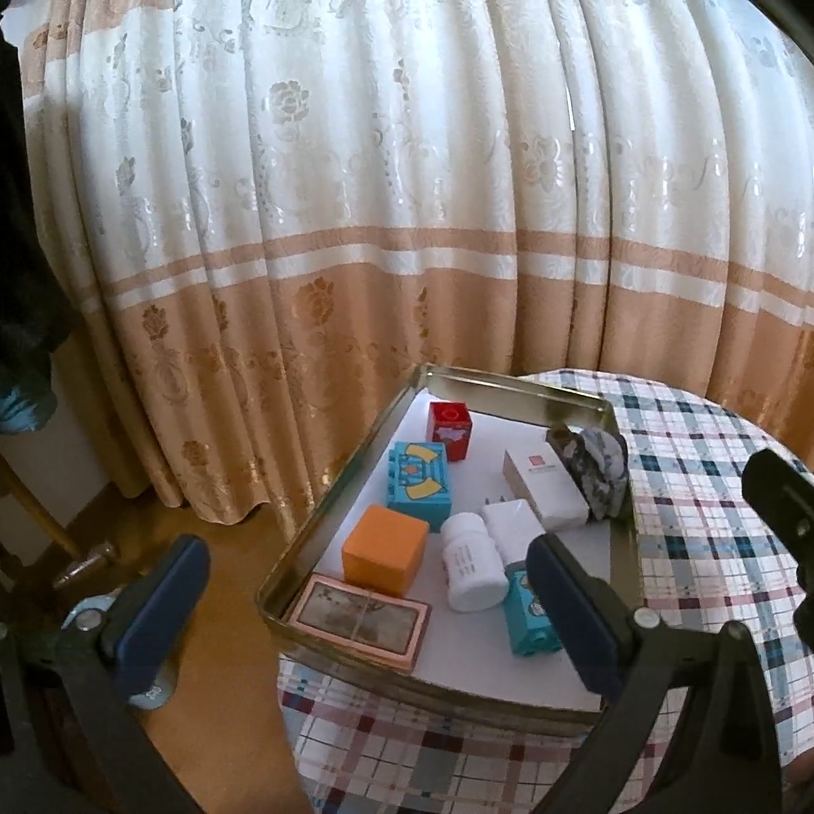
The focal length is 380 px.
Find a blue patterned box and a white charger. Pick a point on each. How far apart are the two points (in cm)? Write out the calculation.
Blue patterned box: at (417, 481), depth ≈ 25.5 cm
White charger: at (509, 523), depth ≈ 23.1 cm
Difference in the image plane ≈ 6.4 cm
Depth difference = 25.5 − 23.1 = 2.4 cm
Straight-line distance = √(difference in the image plane² + depth difference²) = √(6.4² + 2.4²) = 6.8 cm
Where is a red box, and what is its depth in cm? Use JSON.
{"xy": [449, 431], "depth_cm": 29.5}
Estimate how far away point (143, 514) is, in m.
1.094
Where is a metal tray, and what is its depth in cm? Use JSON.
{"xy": [509, 382], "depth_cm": 34.7}
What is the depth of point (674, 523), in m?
0.236
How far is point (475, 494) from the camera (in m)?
0.283
